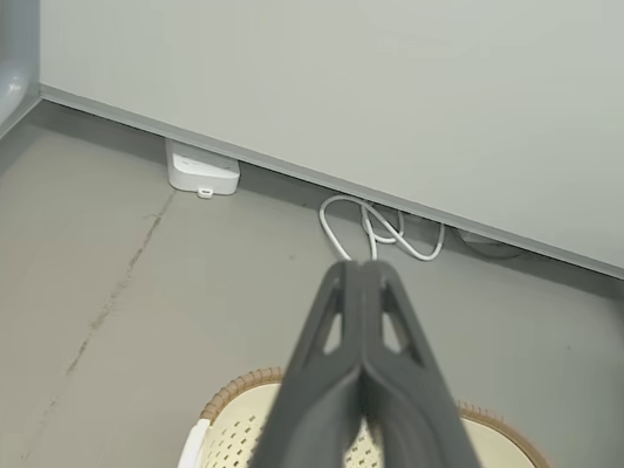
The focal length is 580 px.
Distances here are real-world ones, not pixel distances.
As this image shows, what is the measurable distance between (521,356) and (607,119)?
33.2 cm

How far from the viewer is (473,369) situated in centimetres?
71.1

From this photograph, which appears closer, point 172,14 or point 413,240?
point 172,14

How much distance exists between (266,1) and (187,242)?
300 millimetres

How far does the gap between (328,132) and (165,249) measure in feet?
0.82

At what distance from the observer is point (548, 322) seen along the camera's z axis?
0.82 meters

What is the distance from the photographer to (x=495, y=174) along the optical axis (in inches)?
29.88

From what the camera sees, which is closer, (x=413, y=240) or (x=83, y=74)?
(x=83, y=74)

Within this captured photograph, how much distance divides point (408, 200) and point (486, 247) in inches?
7.48

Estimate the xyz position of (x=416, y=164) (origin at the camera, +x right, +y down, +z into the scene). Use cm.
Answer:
(14.3, -9.4, 76.3)

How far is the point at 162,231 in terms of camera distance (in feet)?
2.40

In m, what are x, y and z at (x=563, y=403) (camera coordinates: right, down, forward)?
(0.329, 0.222, 0.711)

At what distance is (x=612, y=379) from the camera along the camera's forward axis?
0.77m

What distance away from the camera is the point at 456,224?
82.1 centimetres

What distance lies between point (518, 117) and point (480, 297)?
26.7cm

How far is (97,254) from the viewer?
2.219 feet

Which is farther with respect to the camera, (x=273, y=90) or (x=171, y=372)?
(x=273, y=90)

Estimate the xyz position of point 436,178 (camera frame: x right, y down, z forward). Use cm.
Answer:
(17.3, -7.7, 77.5)

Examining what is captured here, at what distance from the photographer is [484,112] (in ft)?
2.31

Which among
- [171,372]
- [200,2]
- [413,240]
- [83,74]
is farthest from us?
[413,240]

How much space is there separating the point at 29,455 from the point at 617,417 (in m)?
0.68

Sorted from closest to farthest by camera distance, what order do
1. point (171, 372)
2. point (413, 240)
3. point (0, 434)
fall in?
point (0, 434) → point (171, 372) → point (413, 240)

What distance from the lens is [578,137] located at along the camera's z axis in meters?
0.71
